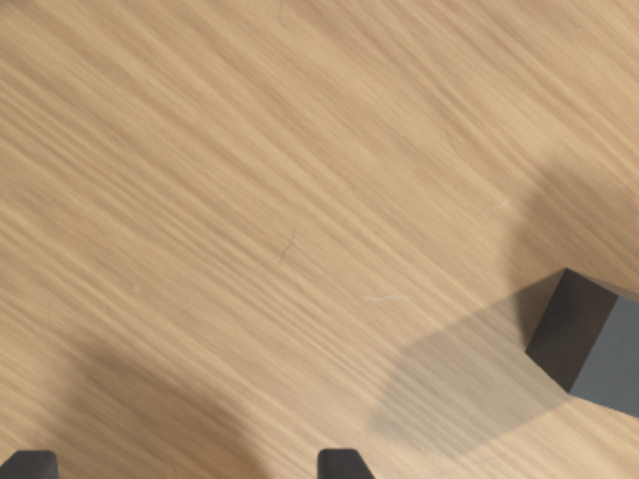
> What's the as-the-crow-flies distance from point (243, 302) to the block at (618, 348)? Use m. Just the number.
0.083
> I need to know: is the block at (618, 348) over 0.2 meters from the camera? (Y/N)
N
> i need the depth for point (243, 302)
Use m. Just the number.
0.156
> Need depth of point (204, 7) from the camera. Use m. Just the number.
0.141
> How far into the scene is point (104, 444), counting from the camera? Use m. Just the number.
0.160
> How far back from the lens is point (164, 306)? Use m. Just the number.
0.154
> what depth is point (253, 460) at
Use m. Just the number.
0.165
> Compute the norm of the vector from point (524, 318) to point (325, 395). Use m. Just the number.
0.053
